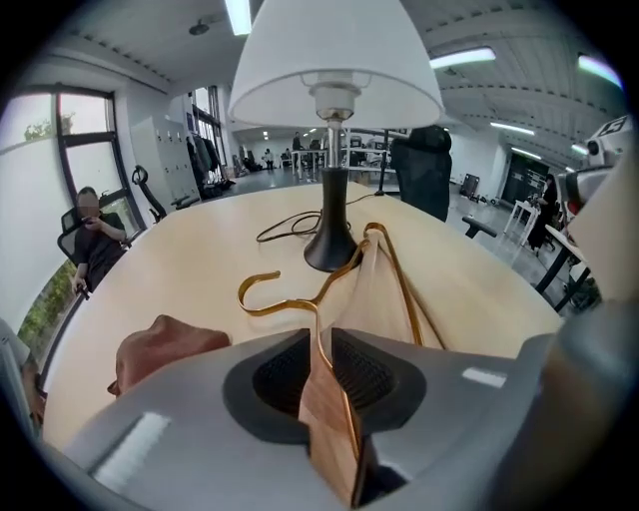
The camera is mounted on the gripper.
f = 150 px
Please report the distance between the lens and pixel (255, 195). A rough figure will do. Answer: Around 62 centimeters.
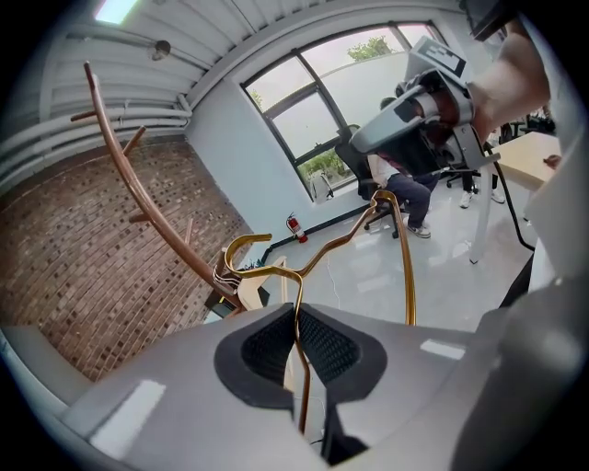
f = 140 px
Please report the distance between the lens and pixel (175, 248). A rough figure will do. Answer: Around 25 centimeters.
